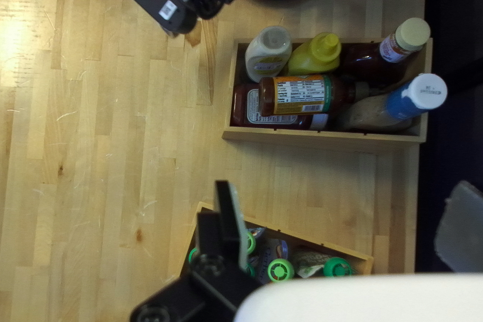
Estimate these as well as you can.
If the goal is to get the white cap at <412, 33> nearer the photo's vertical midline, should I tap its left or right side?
right
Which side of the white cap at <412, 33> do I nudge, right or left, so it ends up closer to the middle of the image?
right
